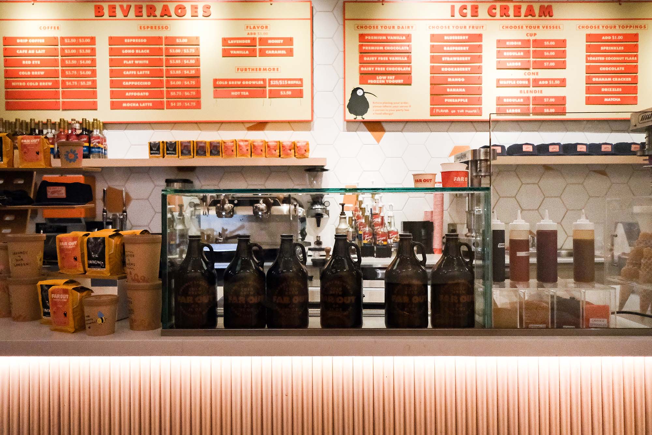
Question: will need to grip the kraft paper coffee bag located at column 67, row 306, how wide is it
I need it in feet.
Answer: about 0.3ft

